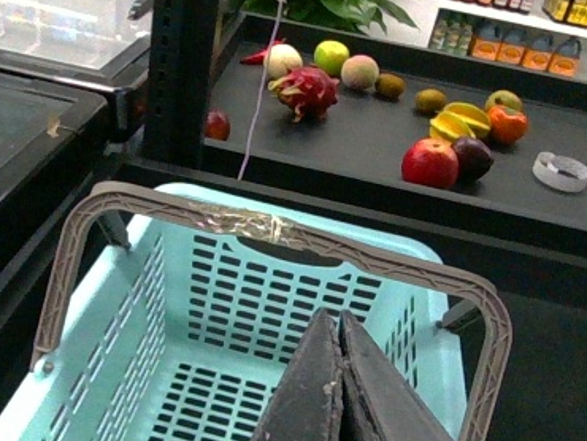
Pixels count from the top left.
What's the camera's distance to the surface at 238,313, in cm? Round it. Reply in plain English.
I'd say 68 cm.
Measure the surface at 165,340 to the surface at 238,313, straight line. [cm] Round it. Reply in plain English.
The distance is about 9 cm.
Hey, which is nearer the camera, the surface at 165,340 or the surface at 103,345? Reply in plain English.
Pretty sure it's the surface at 103,345.
